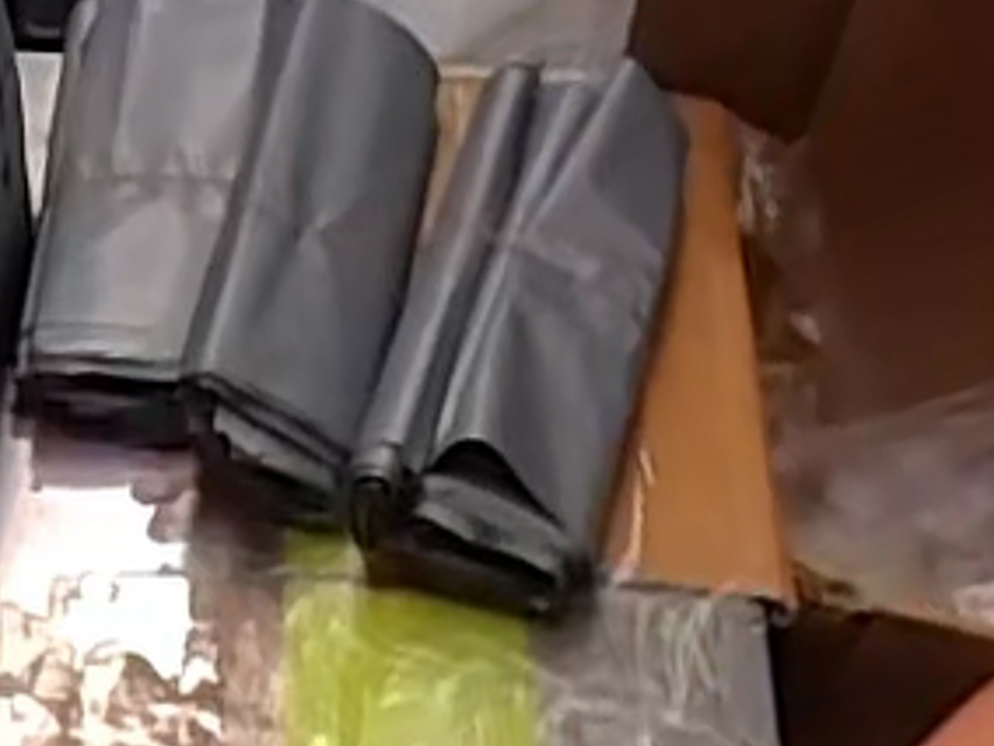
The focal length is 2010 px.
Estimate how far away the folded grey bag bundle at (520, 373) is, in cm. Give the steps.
Opposite edges: (621, 63), (488, 604)
Physical size: about 17.7 cm
Size in pixels = sqrt((621 - 488)^2 + (604 - 63)^2) = 557 px
Depth = focal length * physical size / size in pixels = 2010 * 17.7 / 557 = 63.9 cm
